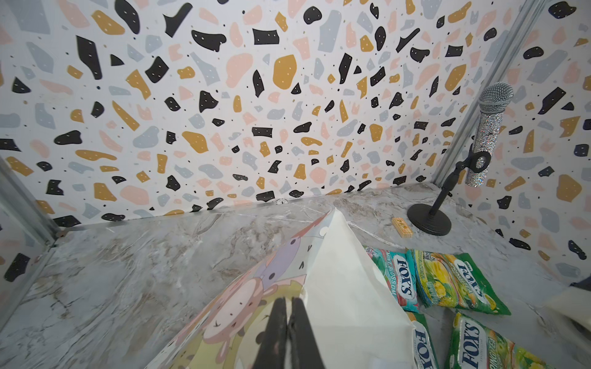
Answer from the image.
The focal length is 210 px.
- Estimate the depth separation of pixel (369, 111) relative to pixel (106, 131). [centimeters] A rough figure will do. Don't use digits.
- fifteen centimetres
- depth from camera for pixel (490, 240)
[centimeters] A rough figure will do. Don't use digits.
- fifty-seven centimetres
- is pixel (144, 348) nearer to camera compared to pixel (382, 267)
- yep
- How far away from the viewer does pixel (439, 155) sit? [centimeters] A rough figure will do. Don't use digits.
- seventy-five centimetres
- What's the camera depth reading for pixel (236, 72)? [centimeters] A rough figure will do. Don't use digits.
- forty-three centimetres
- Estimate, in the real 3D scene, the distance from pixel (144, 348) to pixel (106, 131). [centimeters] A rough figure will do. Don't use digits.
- thirty-nine centimetres
